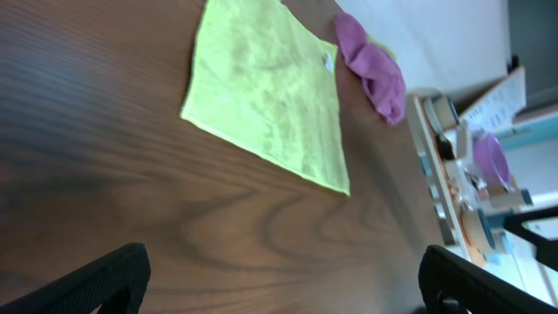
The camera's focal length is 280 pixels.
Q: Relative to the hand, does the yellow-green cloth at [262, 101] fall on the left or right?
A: Going by the photo, left.
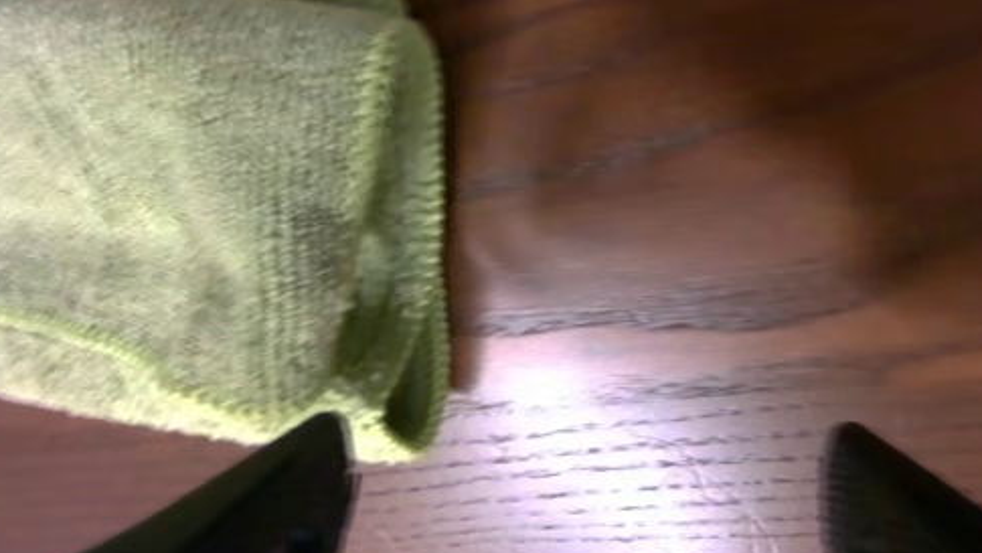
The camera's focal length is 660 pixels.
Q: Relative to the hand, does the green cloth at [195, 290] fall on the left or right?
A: Going by the photo, left.
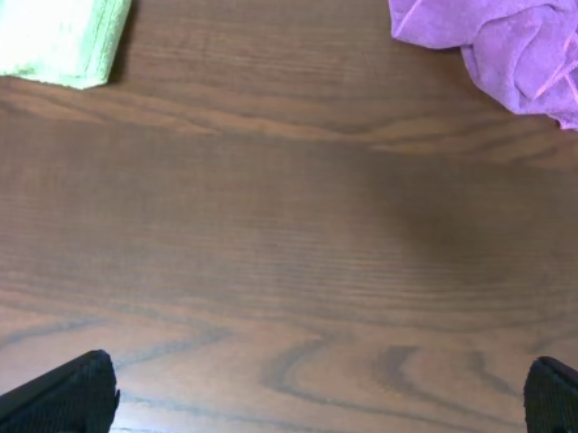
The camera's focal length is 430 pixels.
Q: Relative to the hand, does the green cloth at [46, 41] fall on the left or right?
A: Going by the photo, left.
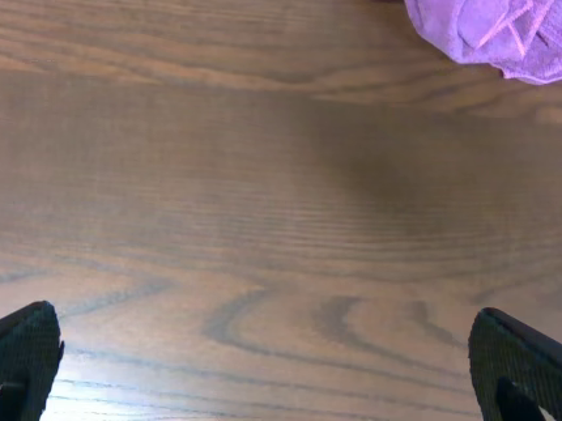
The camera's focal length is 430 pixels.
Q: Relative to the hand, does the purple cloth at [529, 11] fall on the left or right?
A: Going by the photo, right.
